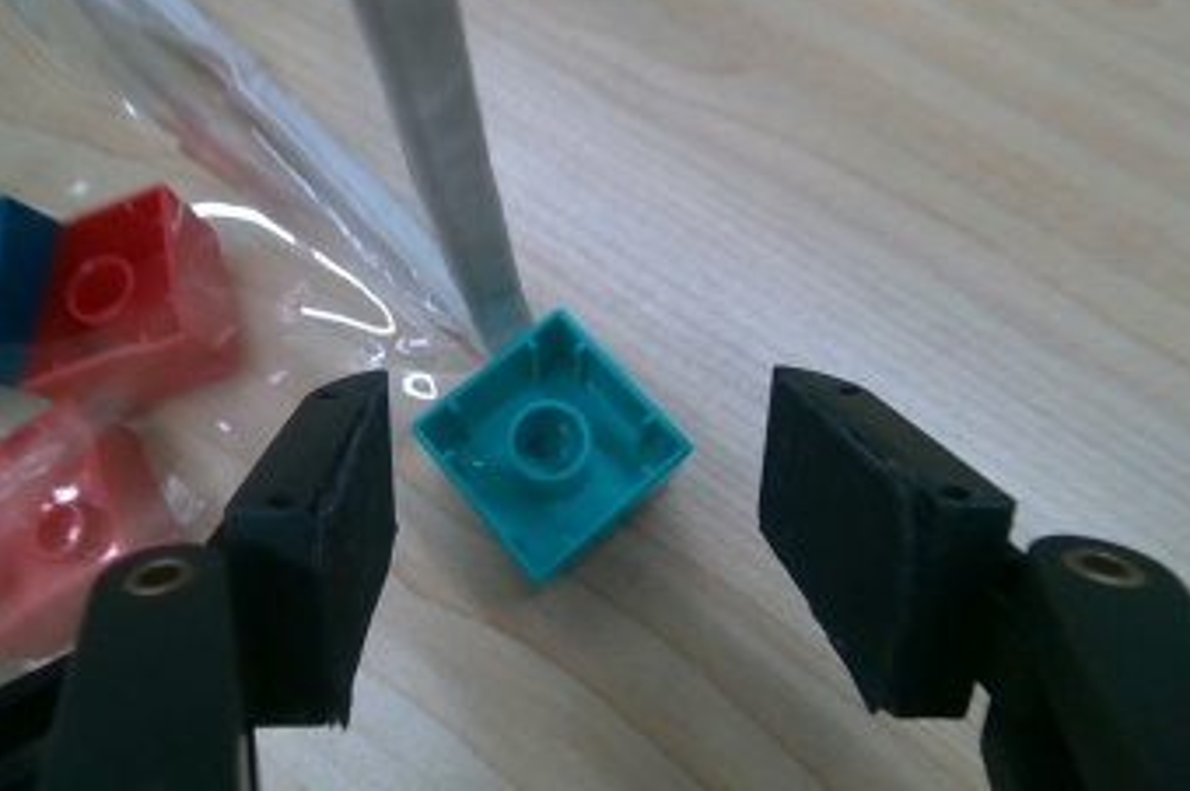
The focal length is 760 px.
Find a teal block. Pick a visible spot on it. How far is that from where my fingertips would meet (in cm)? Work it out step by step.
Where the fingertips would meet: pixel (573, 416), depth ~ 11.2 cm
Teal block: pixel (547, 435), depth ~ 12.3 cm
Forward = object depth - fingertip depth = 12.3 - 11.2 = 1.1 cm
Right of the fingertips ~ -0.3 cm
Down from the fingertips ~ 0.4 cm
Straight-line distance = sqrt(forward**2 + right**2 + down**2) = sqrt(1.1**2 + (-0.3)**2 + 0.4**2) = 1.2 cm
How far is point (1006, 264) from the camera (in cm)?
14.4
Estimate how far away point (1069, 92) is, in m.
0.155
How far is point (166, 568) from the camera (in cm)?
6.6
